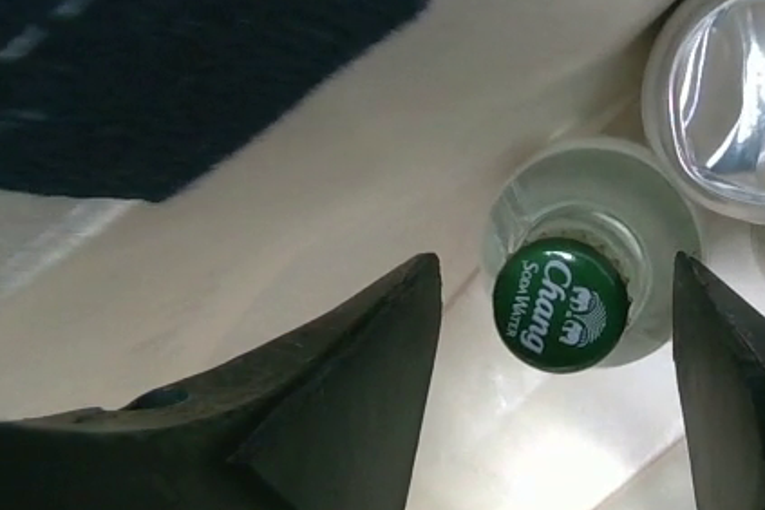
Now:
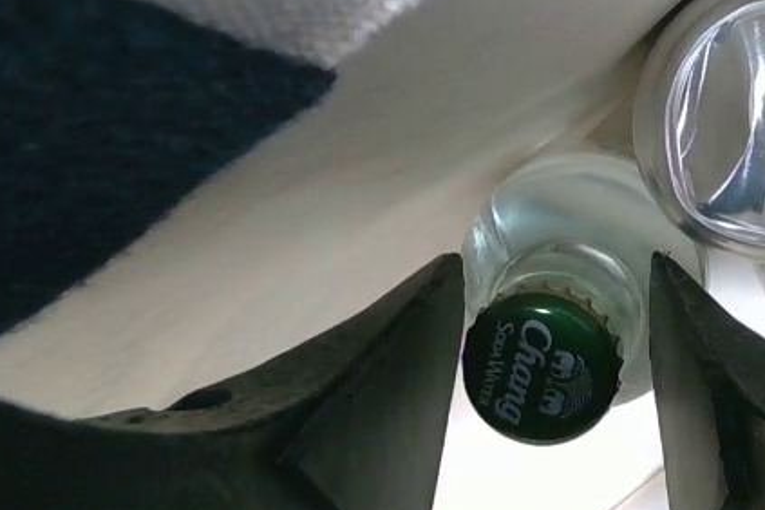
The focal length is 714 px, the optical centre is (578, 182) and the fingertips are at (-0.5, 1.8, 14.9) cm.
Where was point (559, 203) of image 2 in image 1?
[576, 174]
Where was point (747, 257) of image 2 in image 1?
[741, 216]
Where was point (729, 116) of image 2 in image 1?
[725, 90]
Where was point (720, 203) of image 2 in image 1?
[717, 166]
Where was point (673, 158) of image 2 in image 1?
[677, 127]
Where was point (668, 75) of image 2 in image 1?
[672, 54]
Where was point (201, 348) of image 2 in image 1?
[246, 308]
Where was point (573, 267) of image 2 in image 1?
[589, 223]
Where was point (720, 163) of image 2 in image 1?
[717, 131]
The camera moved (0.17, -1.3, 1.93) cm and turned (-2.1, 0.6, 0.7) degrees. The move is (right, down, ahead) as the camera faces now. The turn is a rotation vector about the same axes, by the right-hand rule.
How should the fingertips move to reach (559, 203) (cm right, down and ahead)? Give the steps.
Match in image 1: (576, 174)
Lens distortion: small
Corrected for the turn = (576, 174) rotated by (2.1, -0.6, -0.7) degrees = (568, 148)
Shift in y = 148 - 203 = -55 px
Pixels from centre = 148 - 182 = -34 px
Depth = (focal length × move down - pixels from centre × move ahead) / shift = (714 × (-1.3) - (-34) × 1.93) / (-55) = (-928.2 - (-65.62)) / (-55) = -862.58 / (-55) = 15.7 cm
Right of the camera = (x - centre x) × depth / focal length = (559 - 578) × 15.7 / 714 = -0.4 cm
Down from the camera = (y - centre y) × depth / focal length = (203 - 182) × 15.7 / 714 = 0.5 cm
Offset = (right, down, depth) - fingertips = (-0.4, 0.5, 15.7) - (-0.5, 1.8, 14.9) = (0.1, -1.3, 0.8) cm
Between the fingers? no
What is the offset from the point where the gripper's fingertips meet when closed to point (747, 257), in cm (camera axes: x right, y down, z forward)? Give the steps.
Match in image 1: (741, 216)
Lens distortion: small
Corrected for the turn = (741, 216) rotated by (2.1, -0.6, -0.7) degrees = (733, 188)
Shift in y = 188 - 257 = -69 px
Pixels from centre = 188 - 182 = 6 px
Depth = (focal length × move down - pixels from centre × move ahead) / shift = (714 × (-1.3) - 6 × 1.93) / (-69) = (-928.2 - 11.58) / (-69) = -939.78 / (-69) = 13.6 cm
Right of the camera = (x - centre x) × depth / focal length = (747 - 578) × 13.6 / 714 = 3.2 cm
Down from the camera = (y - centre y) × depth / focal length = (257 - 182) × 13.6 / 714 = 1.4 cm
Offset = (right, down, depth) - fingertips = (3.2, 1.4, 13.6) - (-0.5, 1.8, 14.9) = (3.7, -0.4, -1.3) cm
Between the fingers? maybe
